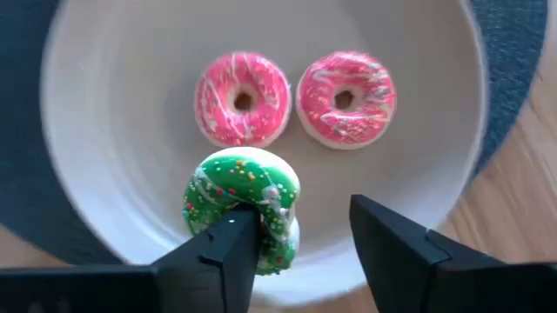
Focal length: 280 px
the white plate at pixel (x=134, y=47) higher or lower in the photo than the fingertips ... higher
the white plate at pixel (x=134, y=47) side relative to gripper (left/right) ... left
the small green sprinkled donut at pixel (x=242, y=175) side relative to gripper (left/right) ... left
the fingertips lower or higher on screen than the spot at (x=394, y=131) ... lower
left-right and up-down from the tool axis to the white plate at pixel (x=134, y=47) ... left 0.092 m, up 0.058 m
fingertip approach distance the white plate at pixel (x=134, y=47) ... 0.067 m
